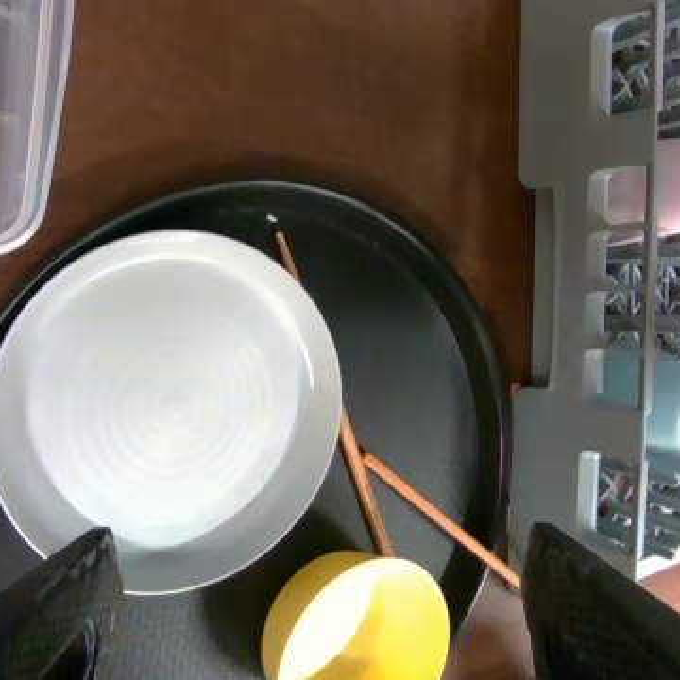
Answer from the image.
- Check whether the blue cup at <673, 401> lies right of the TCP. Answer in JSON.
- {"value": true}
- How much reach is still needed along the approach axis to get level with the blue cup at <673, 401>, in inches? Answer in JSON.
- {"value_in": 11.0}
